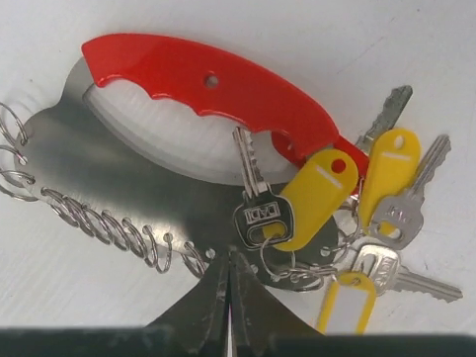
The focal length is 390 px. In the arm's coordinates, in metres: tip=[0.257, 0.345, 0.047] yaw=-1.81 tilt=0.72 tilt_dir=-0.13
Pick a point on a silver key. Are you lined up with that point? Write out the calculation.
Silver key: at (400, 210)
Going straight down, the gripper lands at: (234, 248)
Error right in the picture ~ 0.072 m
Error up in the picture ~ 0.016 m
Picture right, in the arm's axes = (cos(yaw), sin(yaw)) = (cos(-1.81), sin(-1.81)) = (-0.237, -0.972)
Picture up, in the arm's axes = (-sin(yaw), cos(yaw)) = (0.972, -0.237)
Move = error right * picture right + error up * picture up = 0.072 * (-0.237, -0.972) + 0.016 * (0.972, -0.237) = (-0.002, -0.074) m
New position = tip + move = (0.257, 0.345) + (-0.002, -0.074) = (0.255, 0.271) m
Length of the move = sqrt((-0.002)**2 + (-0.074)**2) = 0.074 m
Lined up (within 0.02 m)? 0.074 >= 0.02, so no
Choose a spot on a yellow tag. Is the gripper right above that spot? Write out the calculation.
Yellow tag: at (325, 181)
Going straight down, the gripper lands at: (234, 248)
Error right in the picture ~ 0.037 m
Error up in the picture ~ 0.030 m
Picture right, in the arm's axes = (cos(yaw), sin(yaw)) = (cos(-1.81), sin(-1.81)) = (-0.237, -0.972)
Picture up, in the arm's axes = (-sin(yaw), cos(yaw)) = (0.972, -0.237)
Move = error right * picture right + error up * picture up = 0.037 * (-0.237, -0.972) + 0.030 * (0.972, -0.237) = (0.020, -0.043) m
New position = tip + move = (0.257, 0.345) + (0.020, -0.043) = (0.277, 0.302) m
Length of the move = sqrt(0.020**2 + (-0.043)**2) = 0.047 m
Lined up (within 0.02 m)? 0.047 >= 0.02, so no
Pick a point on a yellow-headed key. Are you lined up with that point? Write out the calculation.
Yellow-headed key: at (395, 153)
Going straight down, the gripper lands at: (234, 248)
Error right in the picture ~ 0.067 m
Error up in the picture ~ 0.040 m
Picture right, in the arm's axes = (cos(yaw), sin(yaw)) = (cos(-1.81), sin(-1.81)) = (-0.237, -0.972)
Picture up, in the arm's axes = (-sin(yaw), cos(yaw)) = (0.972, -0.237)
Move = error right * picture right + error up * picture up = 0.067 * (-0.237, -0.972) + 0.040 * (0.972, -0.237) = (0.023, -0.075) m
New position = tip + move = (0.257, 0.345) + (0.023, -0.075) = (0.280, 0.270) m
Length of the move = sqrt(0.023**2 + (-0.075)**2) = 0.078 m
Lined up (within 0.02 m)? 0.078 >= 0.02, so no
